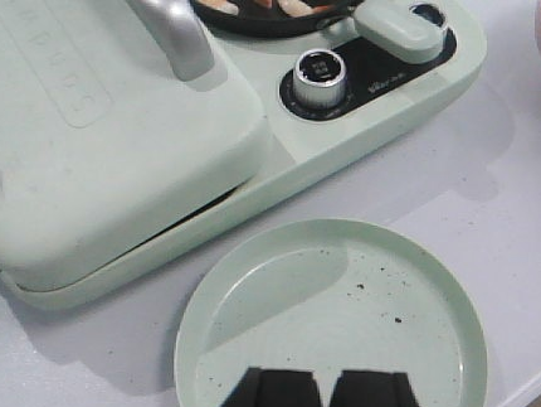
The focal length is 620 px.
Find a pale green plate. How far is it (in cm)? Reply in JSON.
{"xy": [325, 296], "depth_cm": 39.8}
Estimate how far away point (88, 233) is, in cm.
31.4
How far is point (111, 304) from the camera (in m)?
0.393
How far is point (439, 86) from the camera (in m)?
0.412
